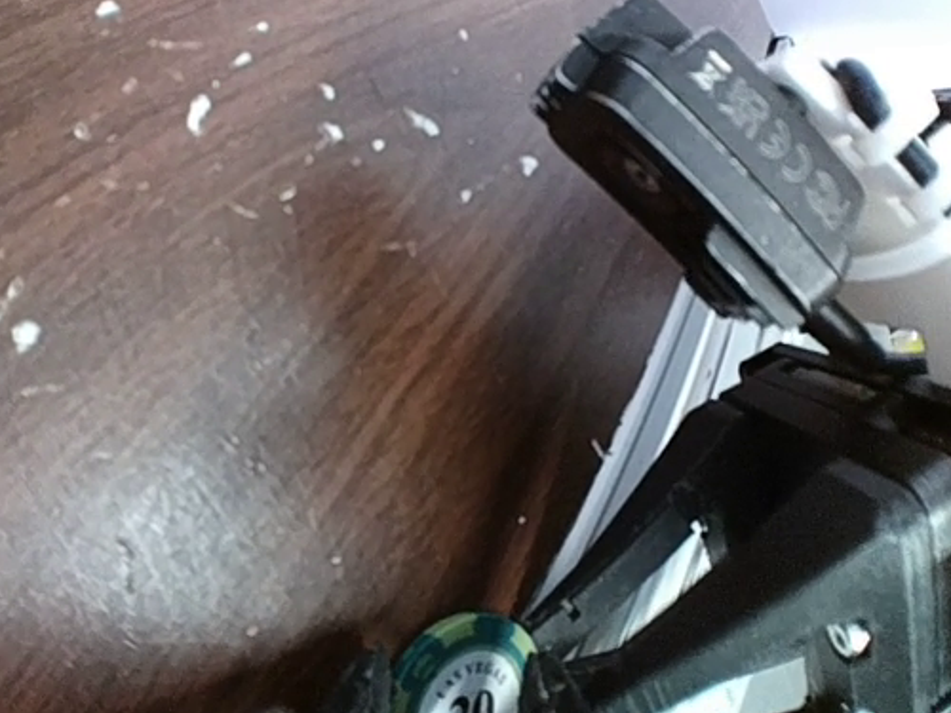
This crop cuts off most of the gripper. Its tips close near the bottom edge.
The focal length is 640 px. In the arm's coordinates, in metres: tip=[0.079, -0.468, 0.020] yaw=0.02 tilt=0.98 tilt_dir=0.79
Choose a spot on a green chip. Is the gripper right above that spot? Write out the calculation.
Green chip: pixel (461, 672)
Spot straight below the gripper: (420, 670)
Offset right in the image ≈ 0.009 m
Offset up in the image ≈ -0.002 m
Image right, in the arm's axes = (cos(yaw), sin(yaw)) = (cos(0.02), sin(0.02)) = (1.000, 0.020)
Image up, in the arm's axes = (-sin(yaw), cos(yaw)) = (-0.020, 1.000)
Move = offset right × image right + offset up × image up = 0.009 × (1.000, 0.020) + (-0.002) × (-0.020, 1.000) = (0.009, -0.002) m
Target = tip + move = (0.079, -0.468) + (0.009, -0.002) = (0.088, -0.470) m
Length of the move = √(0.009² + (-0.002)²) = 0.009 m
Lined up (within 0.02 m)? 0.009 < 0.02, so yes
